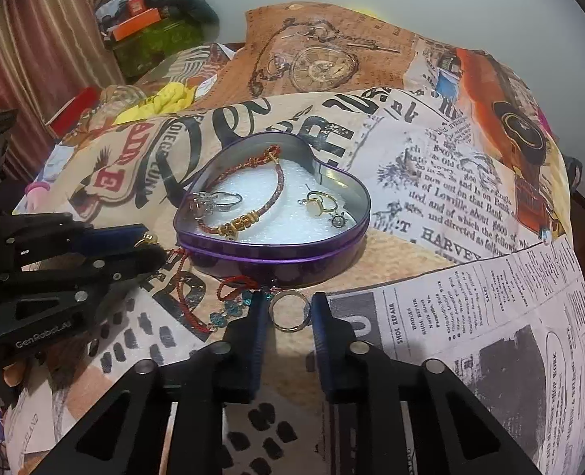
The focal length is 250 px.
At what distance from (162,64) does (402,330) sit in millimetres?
1225

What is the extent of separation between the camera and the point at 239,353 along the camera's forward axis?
7.8 cm

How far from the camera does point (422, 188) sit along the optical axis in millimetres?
163

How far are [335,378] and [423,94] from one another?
0.354 metres

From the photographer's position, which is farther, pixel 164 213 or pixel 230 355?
pixel 164 213

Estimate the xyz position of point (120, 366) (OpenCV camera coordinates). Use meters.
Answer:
(-0.088, 0.067, 0.094)

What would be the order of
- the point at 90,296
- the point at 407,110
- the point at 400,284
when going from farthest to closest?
the point at 407,110
the point at 400,284
the point at 90,296

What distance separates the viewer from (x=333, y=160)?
189mm

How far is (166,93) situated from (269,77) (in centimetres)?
24.9

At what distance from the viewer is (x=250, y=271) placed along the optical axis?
123 millimetres

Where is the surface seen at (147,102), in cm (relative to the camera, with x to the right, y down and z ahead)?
(-31.9, -30.1, 42.6)

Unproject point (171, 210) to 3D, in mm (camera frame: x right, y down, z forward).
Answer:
(-93, -21, 175)

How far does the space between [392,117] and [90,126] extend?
89.0cm

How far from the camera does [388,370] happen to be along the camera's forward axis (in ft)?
0.216

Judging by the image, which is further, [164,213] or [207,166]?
[164,213]

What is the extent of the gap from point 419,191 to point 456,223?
0.035 meters

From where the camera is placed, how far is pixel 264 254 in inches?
4.29

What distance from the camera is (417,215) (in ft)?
0.504

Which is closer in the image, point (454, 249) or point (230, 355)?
point (230, 355)

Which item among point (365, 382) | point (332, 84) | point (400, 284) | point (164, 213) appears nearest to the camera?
point (365, 382)

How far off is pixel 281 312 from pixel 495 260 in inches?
5.81

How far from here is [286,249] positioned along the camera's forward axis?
0.354 feet

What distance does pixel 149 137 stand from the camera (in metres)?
0.218
